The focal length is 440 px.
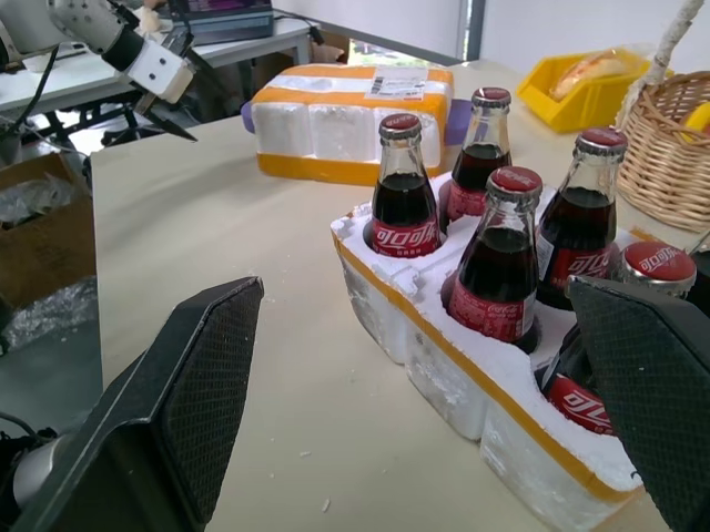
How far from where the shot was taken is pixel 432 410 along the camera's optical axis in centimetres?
33.5

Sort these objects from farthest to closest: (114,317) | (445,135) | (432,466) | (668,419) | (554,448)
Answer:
1. (445,135)
2. (114,317)
3. (432,466)
4. (554,448)
5. (668,419)

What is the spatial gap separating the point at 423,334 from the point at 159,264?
0.328 meters

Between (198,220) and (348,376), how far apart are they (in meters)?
0.299

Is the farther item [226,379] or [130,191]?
[130,191]

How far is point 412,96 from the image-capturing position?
0.535 metres

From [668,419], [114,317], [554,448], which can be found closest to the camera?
[668,419]

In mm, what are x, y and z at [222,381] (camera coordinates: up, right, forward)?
(-20, -23, 76)

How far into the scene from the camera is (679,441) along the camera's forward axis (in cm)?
6.6

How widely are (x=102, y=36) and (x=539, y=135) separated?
22.86 inches

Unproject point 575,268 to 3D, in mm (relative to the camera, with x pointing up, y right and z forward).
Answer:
(-2, 148, 290)

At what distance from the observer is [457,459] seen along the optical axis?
0.305 metres

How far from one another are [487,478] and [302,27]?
4.731ft

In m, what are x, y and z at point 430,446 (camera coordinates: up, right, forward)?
(-0.130, 0.057, 0.314)

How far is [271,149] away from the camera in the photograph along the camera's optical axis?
583 millimetres

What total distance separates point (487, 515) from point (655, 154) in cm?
40.0

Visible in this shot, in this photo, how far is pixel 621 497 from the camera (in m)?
0.197

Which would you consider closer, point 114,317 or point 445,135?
point 114,317

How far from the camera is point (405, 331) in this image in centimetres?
31.9

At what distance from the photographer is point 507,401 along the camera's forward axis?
237mm

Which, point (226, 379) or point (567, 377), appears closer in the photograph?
point (226, 379)

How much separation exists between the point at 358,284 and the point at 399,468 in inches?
5.34

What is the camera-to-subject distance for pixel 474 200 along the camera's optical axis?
0.345 metres
